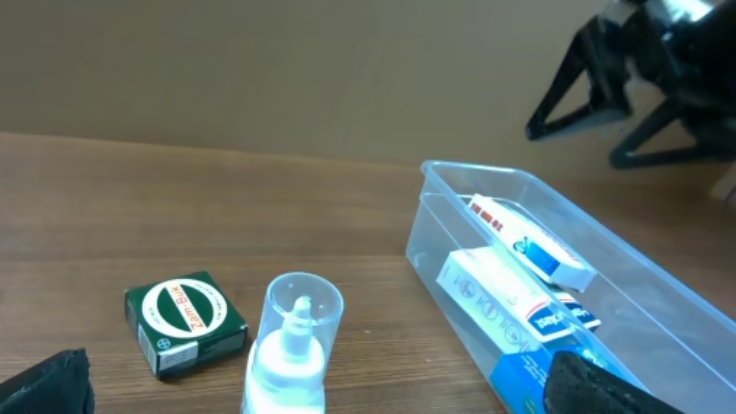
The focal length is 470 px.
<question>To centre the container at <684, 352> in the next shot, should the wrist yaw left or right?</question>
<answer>Right.</answer>
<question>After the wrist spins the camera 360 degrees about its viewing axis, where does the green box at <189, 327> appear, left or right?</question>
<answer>Left.</answer>
